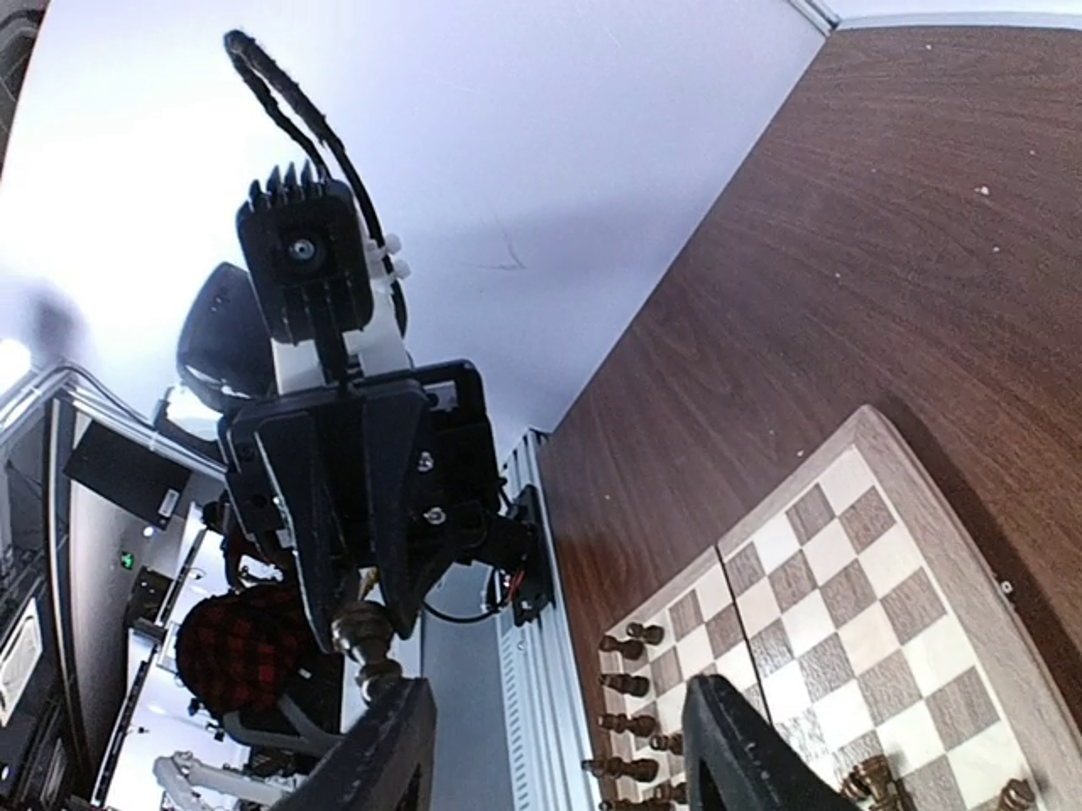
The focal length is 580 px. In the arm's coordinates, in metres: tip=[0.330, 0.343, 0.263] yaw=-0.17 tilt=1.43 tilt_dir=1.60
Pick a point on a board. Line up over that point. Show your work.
Board: pixel (851, 609)
Going straight down, the gripper lands at: (978, 751)
Error right in the picture ≈ -0.037 m
Error up in the picture ≈ 0.103 m
Picture right, in the arm's axes = (cos(yaw), sin(yaw)) = (cos(-0.17), sin(-0.17)) = (0.986, -0.169)
Picture up, in the arm's axes = (-sin(yaw), cos(yaw)) = (0.169, 0.986)
Move = error right × picture right + error up × picture up = -0.037 × (0.986, -0.169) + 0.103 × (0.169, 0.986) = (-0.019, 0.108) m
Goal = tip + move = (0.330, 0.343) + (-0.019, 0.108) = (0.311, 0.451) m
Length of the move = √((-0.019)² + 0.108²) = 0.110 m
Already lined up (within 0.02 m)? 0.110 ≥ 0.02, so no
